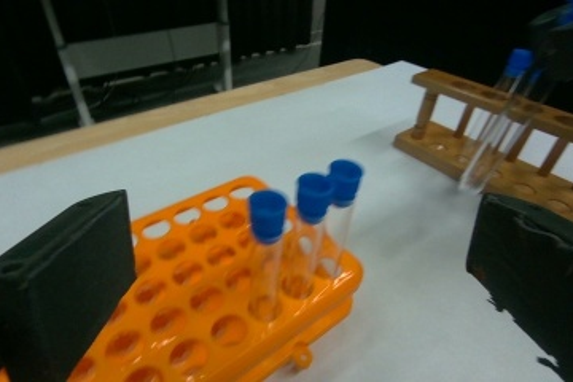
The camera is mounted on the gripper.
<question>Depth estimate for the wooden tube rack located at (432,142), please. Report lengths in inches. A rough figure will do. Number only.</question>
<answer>15</answer>
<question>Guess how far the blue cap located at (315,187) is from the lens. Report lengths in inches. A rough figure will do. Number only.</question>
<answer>6</answer>
